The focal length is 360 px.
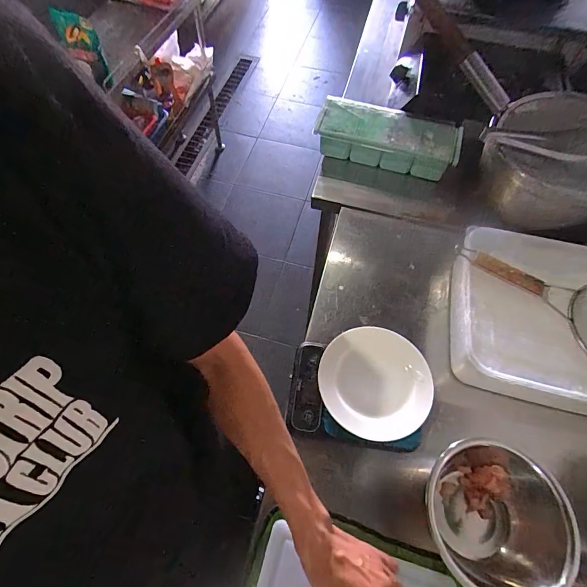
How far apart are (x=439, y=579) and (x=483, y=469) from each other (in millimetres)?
151

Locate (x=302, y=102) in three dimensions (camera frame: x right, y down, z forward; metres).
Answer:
(0.055, -1.238, 2.340)

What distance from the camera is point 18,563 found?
355 millimetres

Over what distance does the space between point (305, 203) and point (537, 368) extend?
1.479 metres

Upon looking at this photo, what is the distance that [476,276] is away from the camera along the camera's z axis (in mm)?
602

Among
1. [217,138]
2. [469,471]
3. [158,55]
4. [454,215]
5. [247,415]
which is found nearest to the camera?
[247,415]

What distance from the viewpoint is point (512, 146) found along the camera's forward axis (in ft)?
2.162

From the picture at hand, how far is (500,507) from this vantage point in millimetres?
490

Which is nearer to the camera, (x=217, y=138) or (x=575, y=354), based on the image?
(x=575, y=354)

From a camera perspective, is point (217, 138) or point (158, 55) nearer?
point (158, 55)

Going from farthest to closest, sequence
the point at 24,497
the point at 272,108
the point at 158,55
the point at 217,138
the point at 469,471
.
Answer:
the point at 272,108 > the point at 217,138 > the point at 158,55 > the point at 469,471 > the point at 24,497

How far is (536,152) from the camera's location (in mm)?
664

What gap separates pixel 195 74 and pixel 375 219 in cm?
135.4

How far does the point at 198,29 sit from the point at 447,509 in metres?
1.964

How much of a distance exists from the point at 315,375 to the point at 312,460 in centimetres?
12.3

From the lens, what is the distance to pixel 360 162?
0.832 m

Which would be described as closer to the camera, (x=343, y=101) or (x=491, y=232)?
(x=491, y=232)

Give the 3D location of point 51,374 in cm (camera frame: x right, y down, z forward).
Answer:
(-10.7, 3.6, 16.0)

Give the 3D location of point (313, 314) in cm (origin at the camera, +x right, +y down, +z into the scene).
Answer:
(3.7, 3.9, 67.1)

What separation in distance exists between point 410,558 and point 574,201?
637mm

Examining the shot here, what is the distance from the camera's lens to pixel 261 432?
0.380 metres

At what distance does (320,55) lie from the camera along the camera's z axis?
8.194 ft

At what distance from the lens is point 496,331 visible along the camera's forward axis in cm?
55.9
